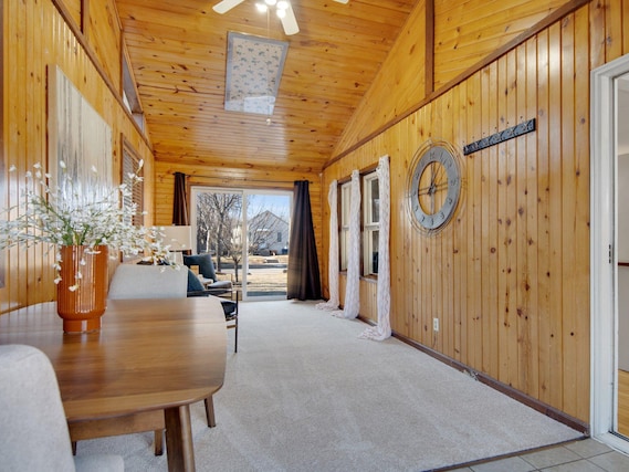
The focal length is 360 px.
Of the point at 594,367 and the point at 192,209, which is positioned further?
the point at 192,209

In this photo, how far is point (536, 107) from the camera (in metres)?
2.26

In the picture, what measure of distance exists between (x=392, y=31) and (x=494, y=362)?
3.61 m

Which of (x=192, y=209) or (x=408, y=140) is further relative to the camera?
(x=192, y=209)

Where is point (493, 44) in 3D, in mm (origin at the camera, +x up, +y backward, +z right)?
(1429, -2673, 1340)

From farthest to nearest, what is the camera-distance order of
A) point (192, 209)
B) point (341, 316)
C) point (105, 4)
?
point (192, 209) > point (341, 316) > point (105, 4)

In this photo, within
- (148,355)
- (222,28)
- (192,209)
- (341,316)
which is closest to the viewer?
(148,355)

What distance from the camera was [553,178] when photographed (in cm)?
215

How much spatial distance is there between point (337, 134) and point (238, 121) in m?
1.53

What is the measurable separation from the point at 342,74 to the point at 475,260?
3070 millimetres

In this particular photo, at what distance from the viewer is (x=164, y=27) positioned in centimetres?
391

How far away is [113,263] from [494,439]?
3.35 metres

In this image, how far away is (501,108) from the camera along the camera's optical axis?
2552mm

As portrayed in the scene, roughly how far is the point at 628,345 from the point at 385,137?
9.97ft

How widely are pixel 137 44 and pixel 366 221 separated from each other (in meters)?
3.40

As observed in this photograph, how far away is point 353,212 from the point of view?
5.03 metres

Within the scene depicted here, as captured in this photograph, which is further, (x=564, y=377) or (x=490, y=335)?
(x=490, y=335)

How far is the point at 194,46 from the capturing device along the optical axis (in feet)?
13.5

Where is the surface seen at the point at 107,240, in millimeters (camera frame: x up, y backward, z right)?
(-17, -1397, -773)

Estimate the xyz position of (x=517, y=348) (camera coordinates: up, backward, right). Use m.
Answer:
(-0.76, -2.40, 1.37)

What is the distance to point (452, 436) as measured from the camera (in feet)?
6.49

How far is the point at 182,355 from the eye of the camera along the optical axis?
108cm

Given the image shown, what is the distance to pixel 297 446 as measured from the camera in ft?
6.31
